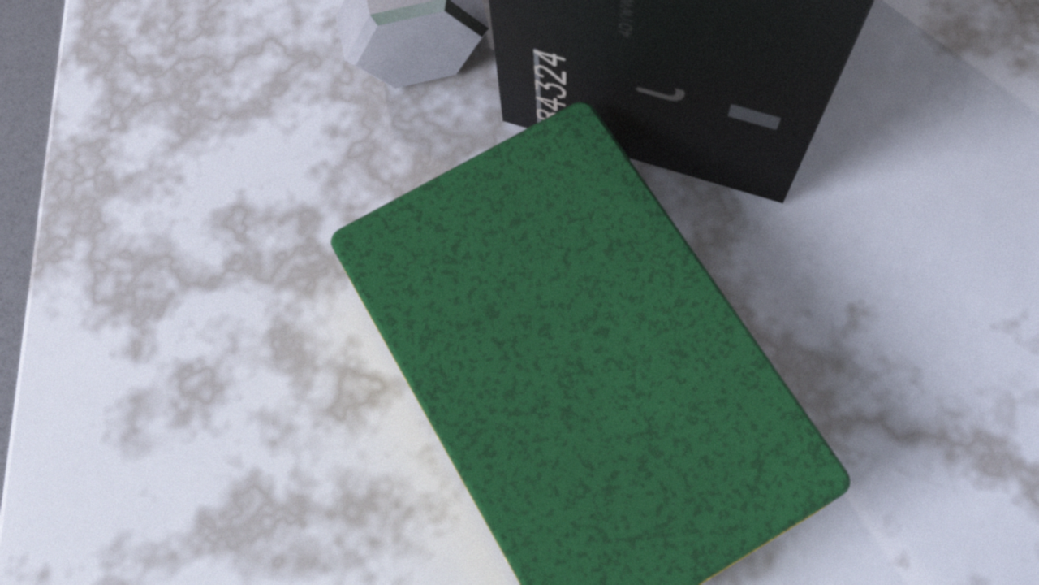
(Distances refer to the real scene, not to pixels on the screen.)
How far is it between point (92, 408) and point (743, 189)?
0.531 feet

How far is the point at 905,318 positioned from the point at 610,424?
8.2 cm

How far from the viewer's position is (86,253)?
0.26m

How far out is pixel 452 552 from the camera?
0.754ft

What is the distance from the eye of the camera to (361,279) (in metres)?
0.22

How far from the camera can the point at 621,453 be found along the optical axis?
207mm

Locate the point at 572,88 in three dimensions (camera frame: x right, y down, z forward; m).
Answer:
(0.012, -0.046, 0.239)

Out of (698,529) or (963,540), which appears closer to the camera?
(698,529)

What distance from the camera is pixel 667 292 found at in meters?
0.22

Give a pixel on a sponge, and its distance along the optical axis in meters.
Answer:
(585, 366), 0.213 meters

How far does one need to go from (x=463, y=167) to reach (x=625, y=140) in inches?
1.77

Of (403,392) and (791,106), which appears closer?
(791,106)

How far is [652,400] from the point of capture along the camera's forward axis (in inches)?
8.27

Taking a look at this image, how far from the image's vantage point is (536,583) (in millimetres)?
199

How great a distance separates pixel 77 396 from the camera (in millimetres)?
246

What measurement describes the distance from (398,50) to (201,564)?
0.13 meters

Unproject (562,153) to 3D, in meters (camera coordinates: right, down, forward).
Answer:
(0.009, -0.030, 0.230)

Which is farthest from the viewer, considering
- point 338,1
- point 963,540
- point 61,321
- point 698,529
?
point 338,1
